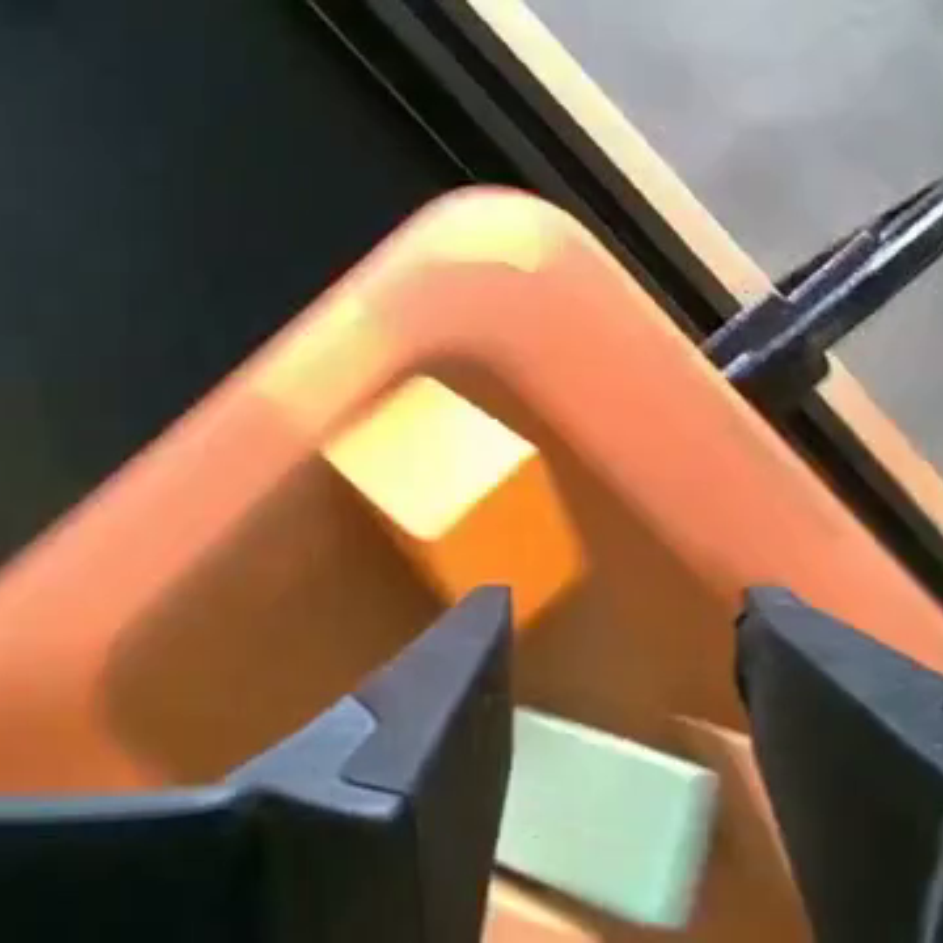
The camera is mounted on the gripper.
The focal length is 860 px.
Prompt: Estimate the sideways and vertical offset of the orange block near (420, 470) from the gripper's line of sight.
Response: left: 3.1 cm; up: 1.1 cm

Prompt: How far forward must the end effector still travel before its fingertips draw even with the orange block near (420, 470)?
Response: about 2.4 cm

